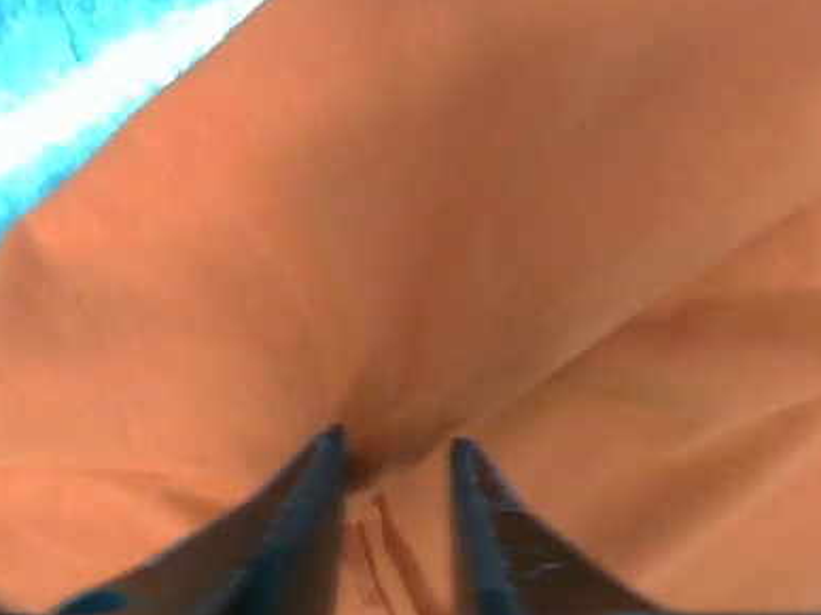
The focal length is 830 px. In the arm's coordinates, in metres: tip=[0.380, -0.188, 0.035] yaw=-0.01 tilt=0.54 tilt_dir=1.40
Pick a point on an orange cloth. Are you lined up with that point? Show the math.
Orange cloth: pixel (675, 168)
Spot straight below the gripper: (392, 413)
Error right in the image ≈ 0.052 m
Error up in the image ≈ 0.049 m
Image right, in the arm's axes = (cos(yaw), sin(yaw)) = (cos(-0.01), sin(-0.01)) = (1.000, -0.010)
Image up, in the arm's axes = (-sin(yaw), cos(yaw)) = (0.010, 1.000)
Move = error right * image right + error up * image up = 0.052 * (1.000, -0.010) + 0.049 * (0.010, 1.000) = (0.052, 0.048) m
New position = tip + move = (0.380, -0.188) + (0.052, 0.048) = (0.432, -0.140) m
Distance to move = sqrt(0.052^2 + 0.048^2) = 0.071 m
Lined up (within 0.02 m)? 0.071 >= 0.02, so no
